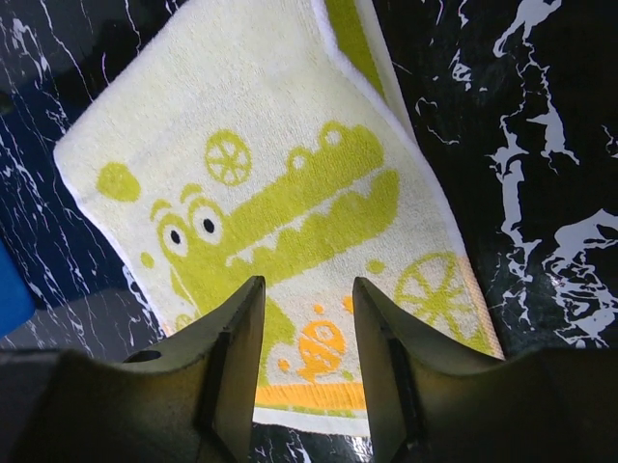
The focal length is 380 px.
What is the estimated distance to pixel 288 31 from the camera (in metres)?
0.156

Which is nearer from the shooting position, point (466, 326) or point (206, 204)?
point (466, 326)

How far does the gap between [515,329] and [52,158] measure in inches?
13.82

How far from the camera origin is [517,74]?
129 mm

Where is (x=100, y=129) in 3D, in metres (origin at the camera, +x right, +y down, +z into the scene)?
(-0.134, -0.067, 0.238)

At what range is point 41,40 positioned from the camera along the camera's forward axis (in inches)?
10.09

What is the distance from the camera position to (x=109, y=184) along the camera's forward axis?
260mm

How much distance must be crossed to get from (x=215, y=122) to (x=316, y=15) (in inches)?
3.00

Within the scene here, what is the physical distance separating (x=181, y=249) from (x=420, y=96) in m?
0.178

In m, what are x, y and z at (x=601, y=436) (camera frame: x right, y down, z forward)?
(0.023, 0.016, 0.030)

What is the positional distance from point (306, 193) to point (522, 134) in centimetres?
9.4

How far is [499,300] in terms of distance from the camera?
0.530 ft

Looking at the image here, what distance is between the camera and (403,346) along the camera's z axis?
80 mm

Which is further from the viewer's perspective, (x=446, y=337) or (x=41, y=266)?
(x=41, y=266)

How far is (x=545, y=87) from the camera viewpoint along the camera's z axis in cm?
12.6

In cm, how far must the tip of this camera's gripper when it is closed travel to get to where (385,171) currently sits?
5.7

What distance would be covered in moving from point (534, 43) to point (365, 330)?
0.357 ft

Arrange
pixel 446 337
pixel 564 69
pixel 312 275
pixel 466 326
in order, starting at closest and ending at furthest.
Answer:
pixel 446 337 < pixel 564 69 < pixel 466 326 < pixel 312 275

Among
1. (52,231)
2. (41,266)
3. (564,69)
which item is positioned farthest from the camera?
(41,266)

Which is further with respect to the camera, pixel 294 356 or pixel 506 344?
pixel 294 356

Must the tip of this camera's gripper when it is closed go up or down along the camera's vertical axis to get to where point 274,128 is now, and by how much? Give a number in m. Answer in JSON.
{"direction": "up", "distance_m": 0.070}

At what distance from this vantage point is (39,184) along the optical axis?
33.7 centimetres

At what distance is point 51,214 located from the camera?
0.346 m

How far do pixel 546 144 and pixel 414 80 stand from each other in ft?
0.174

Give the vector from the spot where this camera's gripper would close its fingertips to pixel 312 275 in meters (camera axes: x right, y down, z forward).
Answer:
(0.001, 0.002, 0.052)

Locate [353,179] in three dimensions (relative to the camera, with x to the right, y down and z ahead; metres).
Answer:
(0.018, -0.025, 0.167)

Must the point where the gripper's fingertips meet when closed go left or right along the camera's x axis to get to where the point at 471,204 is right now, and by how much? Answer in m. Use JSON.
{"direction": "right", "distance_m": 0.066}
